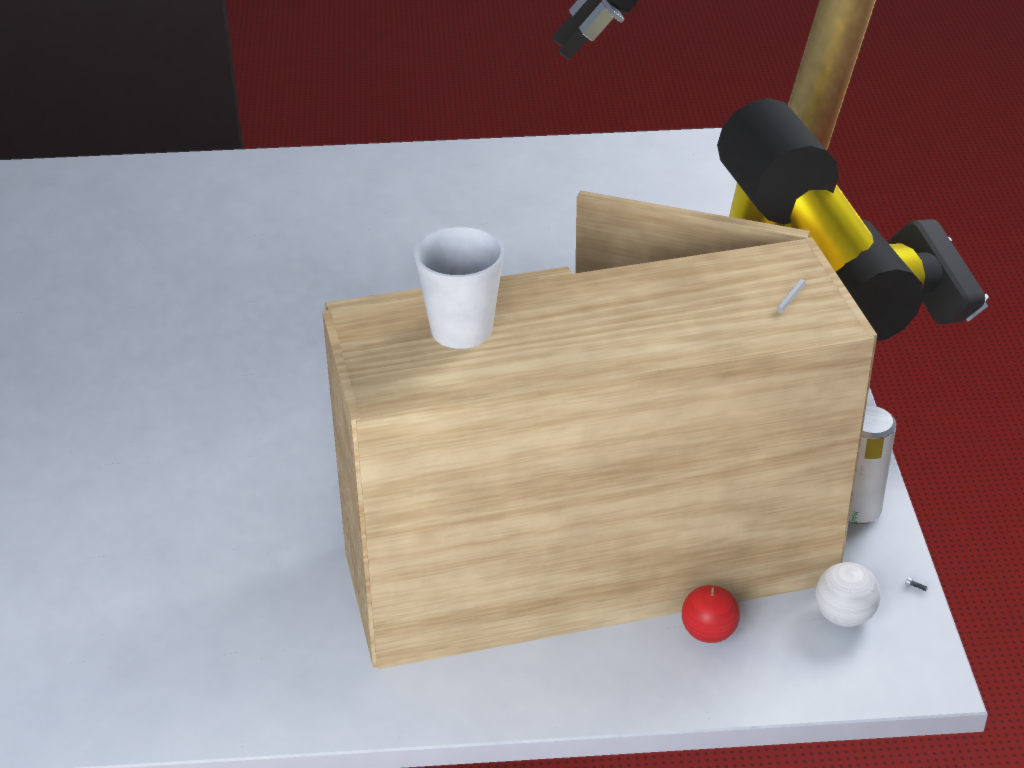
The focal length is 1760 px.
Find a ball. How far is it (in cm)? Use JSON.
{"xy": [847, 594], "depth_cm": 179.8}
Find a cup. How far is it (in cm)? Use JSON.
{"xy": [460, 296], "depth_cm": 162.4}
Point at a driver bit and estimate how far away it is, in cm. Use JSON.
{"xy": [791, 296], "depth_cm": 172.2}
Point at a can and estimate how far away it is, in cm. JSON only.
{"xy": [872, 465], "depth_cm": 190.0}
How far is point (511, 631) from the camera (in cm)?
181.4
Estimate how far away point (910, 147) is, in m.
4.327
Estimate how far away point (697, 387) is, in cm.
166.5
